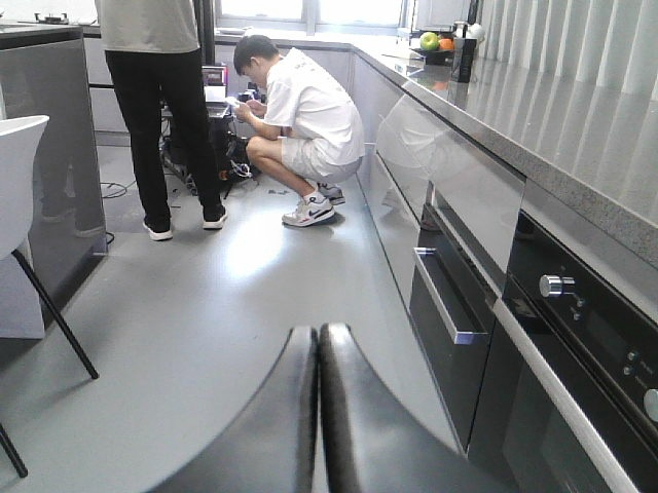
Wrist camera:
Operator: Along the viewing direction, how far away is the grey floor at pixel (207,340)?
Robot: 173.0 cm.
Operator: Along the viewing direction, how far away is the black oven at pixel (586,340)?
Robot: 68.5 cm.
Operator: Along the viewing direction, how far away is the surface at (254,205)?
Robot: 284.2 cm.
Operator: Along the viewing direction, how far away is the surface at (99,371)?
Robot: 158.4 cm.
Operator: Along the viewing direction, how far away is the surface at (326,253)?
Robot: 234.1 cm.
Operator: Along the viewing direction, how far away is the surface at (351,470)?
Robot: 6.8 cm.
